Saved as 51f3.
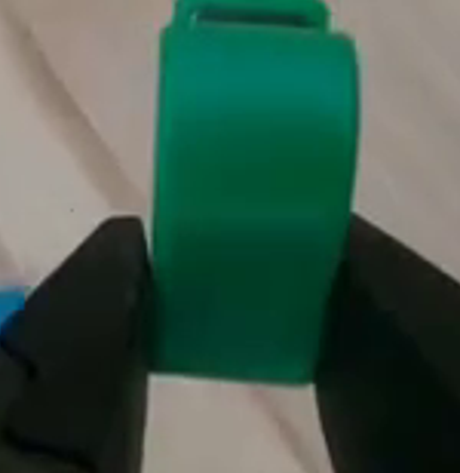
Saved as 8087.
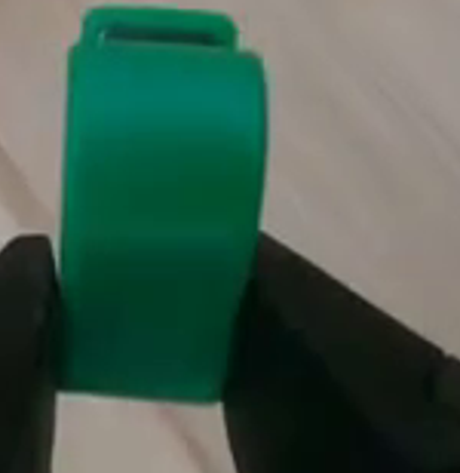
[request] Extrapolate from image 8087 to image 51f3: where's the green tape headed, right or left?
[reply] right
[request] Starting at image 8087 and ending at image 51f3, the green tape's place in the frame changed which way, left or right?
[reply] right
